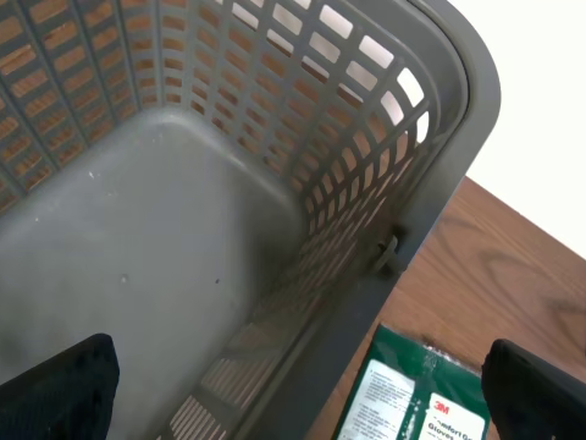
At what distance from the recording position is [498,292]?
0.504 m

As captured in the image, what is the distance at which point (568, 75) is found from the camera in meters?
0.400

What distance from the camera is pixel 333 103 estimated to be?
329 millimetres

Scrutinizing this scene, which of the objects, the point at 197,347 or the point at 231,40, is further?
the point at 197,347

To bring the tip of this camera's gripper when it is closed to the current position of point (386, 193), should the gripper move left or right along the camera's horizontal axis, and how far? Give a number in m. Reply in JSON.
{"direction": "right", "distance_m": 0.056}

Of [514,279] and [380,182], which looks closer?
[380,182]

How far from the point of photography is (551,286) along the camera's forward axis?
1.728 feet

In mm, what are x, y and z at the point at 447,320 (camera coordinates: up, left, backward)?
(-121, -186, -471)

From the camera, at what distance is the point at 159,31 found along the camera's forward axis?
366 millimetres

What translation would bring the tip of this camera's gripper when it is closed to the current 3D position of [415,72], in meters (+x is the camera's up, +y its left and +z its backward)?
(0.130, -0.079, -0.163)

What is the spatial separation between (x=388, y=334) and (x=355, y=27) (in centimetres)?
31.6

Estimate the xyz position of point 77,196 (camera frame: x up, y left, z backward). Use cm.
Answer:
(2.5, 22.2, -41.3)

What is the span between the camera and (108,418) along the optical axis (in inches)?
3.73

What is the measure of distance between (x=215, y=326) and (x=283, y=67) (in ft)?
0.832

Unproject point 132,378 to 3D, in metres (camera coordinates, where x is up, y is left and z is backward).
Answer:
(-0.145, 0.147, -0.365)

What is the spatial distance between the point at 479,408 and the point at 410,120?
12.29 inches

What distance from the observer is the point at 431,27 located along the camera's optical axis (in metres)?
0.237

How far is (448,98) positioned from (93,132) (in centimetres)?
34.1

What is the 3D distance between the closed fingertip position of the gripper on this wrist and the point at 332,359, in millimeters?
59

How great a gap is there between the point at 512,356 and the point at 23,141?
1.258 feet

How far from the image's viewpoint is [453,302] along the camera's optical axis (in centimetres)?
48.3

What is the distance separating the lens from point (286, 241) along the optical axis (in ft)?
1.471

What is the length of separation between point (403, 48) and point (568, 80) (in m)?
0.264

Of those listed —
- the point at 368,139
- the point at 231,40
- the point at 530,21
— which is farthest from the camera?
the point at 530,21

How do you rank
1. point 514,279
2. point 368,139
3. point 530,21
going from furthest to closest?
point 514,279, point 530,21, point 368,139

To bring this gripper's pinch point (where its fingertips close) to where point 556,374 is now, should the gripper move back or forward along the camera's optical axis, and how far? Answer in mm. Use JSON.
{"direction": "back", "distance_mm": 22}
